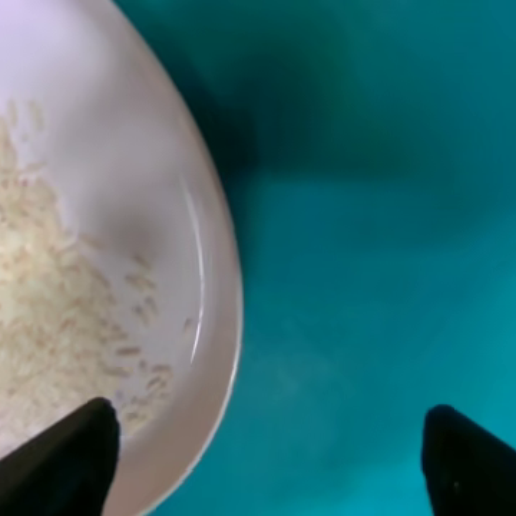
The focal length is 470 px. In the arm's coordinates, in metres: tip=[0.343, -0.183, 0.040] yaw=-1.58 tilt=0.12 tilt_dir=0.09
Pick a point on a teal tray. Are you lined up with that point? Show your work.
Teal tray: pixel (469, 145)
Where the gripper would land: (270, 325)
Error right in the image: about 0.050 m
Error up in the image: about 0.052 m
Image right, in the arm's axes = (cos(yaw), sin(yaw)) = (cos(-1.58), sin(-1.58)) = (-0.009, -1.000)
Image up, in the arm's axes = (-sin(yaw), cos(yaw)) = (1.000, -0.009)
Move = error right * image right + error up * image up = 0.050 * (-0.009, -1.000) + 0.052 * (1.000, -0.009) = (0.052, -0.050) m
New position = tip + move = (0.343, -0.183) + (0.052, -0.050) = (0.395, -0.233) m
Distance to move = sqrt(0.052^2 + (-0.050)^2) = 0.072 m
Lined up (within 0.02 m)? 0.072 >= 0.02, so no
